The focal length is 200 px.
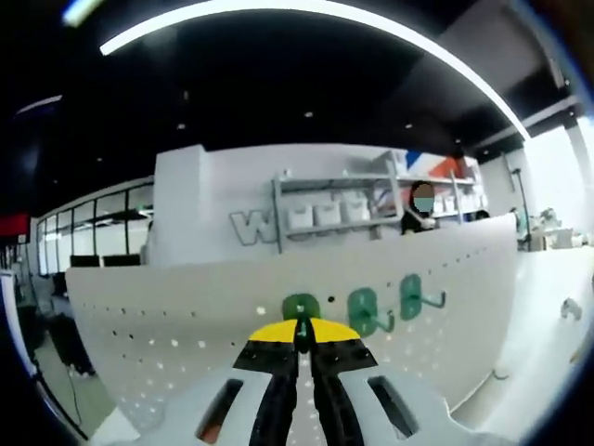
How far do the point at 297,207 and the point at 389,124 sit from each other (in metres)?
1.946

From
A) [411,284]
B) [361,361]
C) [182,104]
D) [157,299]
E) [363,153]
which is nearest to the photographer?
[361,361]

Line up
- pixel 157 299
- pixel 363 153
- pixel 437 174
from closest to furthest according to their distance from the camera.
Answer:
pixel 157 299 < pixel 363 153 < pixel 437 174

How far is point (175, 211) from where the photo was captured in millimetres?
2130

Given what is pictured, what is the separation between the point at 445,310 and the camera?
0.157 meters

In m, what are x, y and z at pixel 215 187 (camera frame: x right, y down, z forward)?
(-1.152, -0.543, 2.491)

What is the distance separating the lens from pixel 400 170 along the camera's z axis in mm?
2483

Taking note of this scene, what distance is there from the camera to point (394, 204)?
92.26 inches

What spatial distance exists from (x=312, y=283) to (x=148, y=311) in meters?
0.135

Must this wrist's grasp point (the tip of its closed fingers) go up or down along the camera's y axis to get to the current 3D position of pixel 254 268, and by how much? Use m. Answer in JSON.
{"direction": "up", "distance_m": 0.022}

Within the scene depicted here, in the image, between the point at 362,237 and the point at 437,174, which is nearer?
the point at 362,237

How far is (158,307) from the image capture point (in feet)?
0.379

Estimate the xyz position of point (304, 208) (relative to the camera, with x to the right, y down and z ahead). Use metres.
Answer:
(0.050, -0.192, 2.059)

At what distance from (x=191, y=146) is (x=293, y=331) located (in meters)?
2.877

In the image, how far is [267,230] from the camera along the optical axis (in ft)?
8.445

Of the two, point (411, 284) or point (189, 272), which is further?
point (411, 284)

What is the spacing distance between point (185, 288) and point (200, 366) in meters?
0.069

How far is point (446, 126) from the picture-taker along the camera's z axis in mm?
2388

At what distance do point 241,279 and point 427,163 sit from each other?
13.893 feet

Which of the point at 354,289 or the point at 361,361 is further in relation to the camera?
the point at 354,289

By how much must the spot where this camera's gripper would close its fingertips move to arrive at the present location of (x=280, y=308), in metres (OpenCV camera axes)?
(-0.011, 0.007, 0.007)

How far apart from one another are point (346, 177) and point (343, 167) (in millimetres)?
593

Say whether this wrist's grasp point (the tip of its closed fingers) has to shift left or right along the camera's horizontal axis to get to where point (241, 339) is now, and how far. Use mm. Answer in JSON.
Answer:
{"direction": "left", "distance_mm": 41}

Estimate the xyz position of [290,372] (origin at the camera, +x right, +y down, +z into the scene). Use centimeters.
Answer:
(-0.3, 5.2, 5.7)

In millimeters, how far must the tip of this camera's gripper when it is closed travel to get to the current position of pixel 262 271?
32

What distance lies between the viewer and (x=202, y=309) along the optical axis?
0.400 ft

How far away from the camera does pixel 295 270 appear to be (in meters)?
0.135
